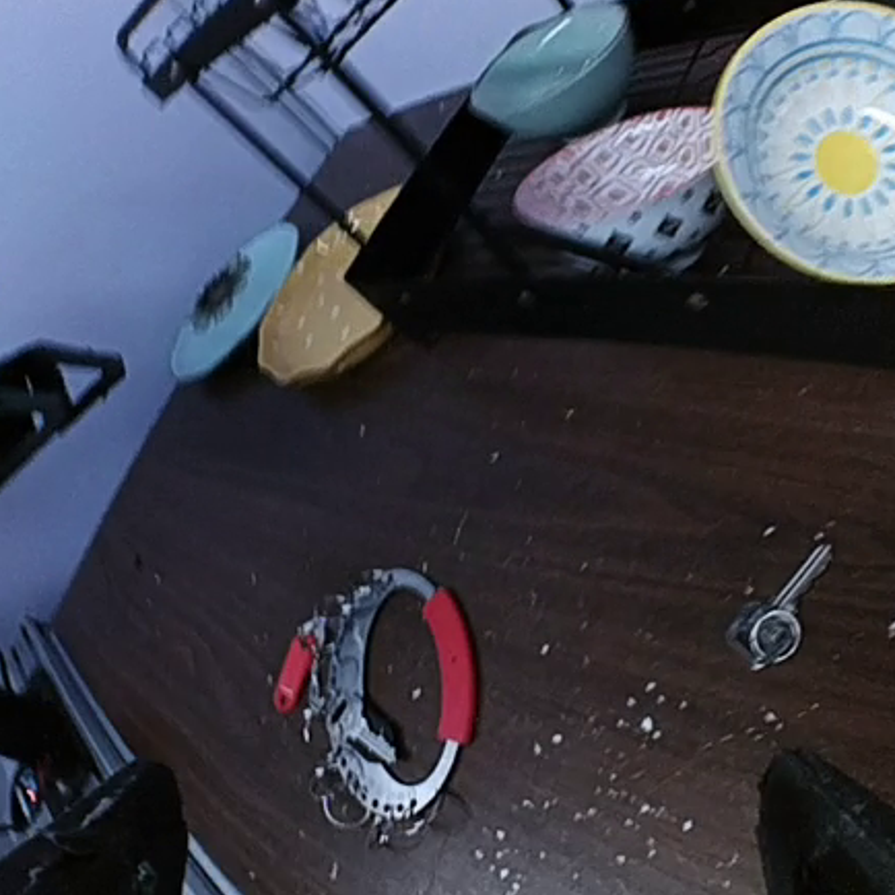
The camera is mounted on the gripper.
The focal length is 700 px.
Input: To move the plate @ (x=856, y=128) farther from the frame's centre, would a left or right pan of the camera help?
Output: Left.
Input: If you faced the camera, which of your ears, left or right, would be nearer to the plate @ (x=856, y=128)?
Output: Left.
